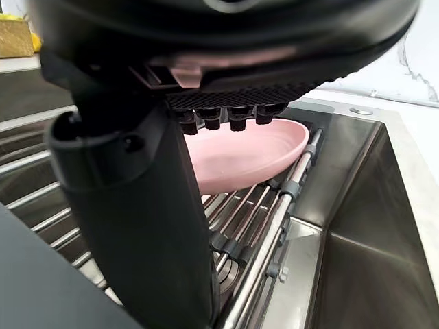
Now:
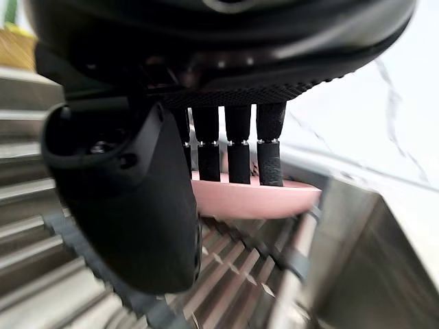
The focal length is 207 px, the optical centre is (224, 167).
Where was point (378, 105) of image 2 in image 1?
hidden
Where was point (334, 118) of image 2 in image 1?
hidden
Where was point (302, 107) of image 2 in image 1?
hidden
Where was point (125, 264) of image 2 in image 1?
on the gripper
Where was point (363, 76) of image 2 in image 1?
out of view
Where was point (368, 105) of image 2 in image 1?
hidden
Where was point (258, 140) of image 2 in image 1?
hidden
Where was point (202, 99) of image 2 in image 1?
on the gripper
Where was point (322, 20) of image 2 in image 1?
on the gripper
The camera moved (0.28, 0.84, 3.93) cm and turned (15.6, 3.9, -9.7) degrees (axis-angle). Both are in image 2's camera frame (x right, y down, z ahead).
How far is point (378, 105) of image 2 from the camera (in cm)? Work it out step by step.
Same point in image 1: hidden, so can't triangulate
Estimated depth ≈ 34.7 cm
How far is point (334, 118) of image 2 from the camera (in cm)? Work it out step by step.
Same point in image 1: hidden, so can't triangulate
Estimated depth ≈ 38.1 cm
